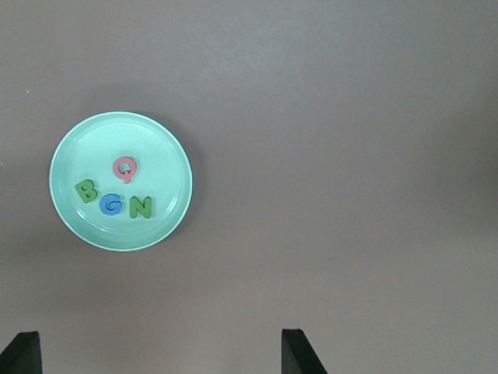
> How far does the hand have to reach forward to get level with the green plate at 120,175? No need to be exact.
428mm
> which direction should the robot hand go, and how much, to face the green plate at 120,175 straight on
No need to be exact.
Left by 81mm / up by 29mm
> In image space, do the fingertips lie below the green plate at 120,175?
Yes
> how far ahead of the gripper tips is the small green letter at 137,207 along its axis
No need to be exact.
434mm
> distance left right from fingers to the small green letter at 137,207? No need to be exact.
Left by 58mm
